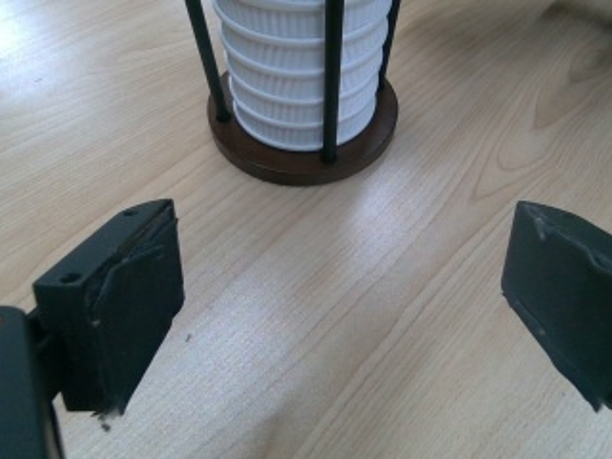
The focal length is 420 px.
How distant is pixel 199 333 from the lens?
175mm

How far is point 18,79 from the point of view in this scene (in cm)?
26.6

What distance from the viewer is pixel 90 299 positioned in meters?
0.069

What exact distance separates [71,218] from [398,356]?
6.62 inches

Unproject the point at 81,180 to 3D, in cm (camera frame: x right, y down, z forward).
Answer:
(-11.8, -2.6, 22.0)

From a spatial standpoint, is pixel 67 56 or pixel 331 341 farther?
pixel 67 56

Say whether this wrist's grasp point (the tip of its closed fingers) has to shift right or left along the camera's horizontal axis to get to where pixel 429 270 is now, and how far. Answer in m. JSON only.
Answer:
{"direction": "right", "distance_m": 0.044}

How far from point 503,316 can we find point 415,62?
7.02 inches

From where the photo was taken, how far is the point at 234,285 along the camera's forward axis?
7.34 inches

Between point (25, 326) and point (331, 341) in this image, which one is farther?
point (331, 341)

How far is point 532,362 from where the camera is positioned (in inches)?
6.56

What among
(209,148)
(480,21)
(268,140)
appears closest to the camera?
(268,140)

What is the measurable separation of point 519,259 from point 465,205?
0.122m

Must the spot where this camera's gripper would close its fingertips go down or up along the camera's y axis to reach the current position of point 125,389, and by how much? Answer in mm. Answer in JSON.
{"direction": "down", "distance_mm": 22}

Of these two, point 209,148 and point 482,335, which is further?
point 209,148

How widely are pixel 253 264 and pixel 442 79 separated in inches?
6.88

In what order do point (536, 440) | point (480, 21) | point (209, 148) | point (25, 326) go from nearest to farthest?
point (25, 326), point (536, 440), point (209, 148), point (480, 21)

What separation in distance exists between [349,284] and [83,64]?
0.229 meters

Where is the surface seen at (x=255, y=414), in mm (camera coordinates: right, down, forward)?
(-19, 70, 157)

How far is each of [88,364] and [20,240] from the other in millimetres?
164

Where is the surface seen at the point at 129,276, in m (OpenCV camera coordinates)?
(-0.033, 0.009, 0.079)

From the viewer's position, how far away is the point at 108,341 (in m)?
0.072

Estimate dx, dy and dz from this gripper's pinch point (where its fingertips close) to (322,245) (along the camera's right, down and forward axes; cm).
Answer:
(-0.5, 0.0, 8.4)

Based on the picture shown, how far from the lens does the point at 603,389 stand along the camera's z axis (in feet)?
0.235

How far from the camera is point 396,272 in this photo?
7.45 inches

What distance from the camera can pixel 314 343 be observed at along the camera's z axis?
172 millimetres

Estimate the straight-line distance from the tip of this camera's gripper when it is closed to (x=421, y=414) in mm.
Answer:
83
